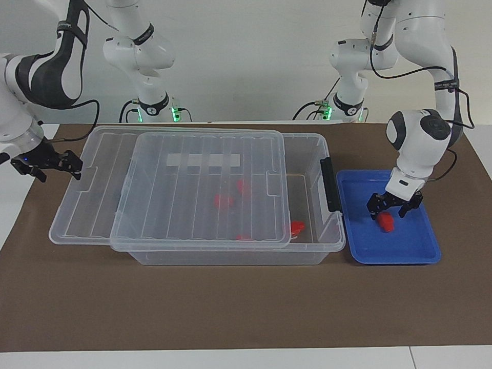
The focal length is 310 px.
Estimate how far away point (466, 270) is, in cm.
91.5
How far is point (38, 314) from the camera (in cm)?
82.1
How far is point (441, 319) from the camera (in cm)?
83.3
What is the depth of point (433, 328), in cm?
82.0
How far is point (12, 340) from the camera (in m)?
0.784
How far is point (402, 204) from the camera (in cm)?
89.2
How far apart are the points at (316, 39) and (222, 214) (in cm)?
123.9
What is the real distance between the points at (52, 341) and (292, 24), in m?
1.576
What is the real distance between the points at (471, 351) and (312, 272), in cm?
42.9
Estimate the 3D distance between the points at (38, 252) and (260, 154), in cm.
71.0
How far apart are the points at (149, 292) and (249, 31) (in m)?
1.322
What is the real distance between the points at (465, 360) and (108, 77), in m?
1.953
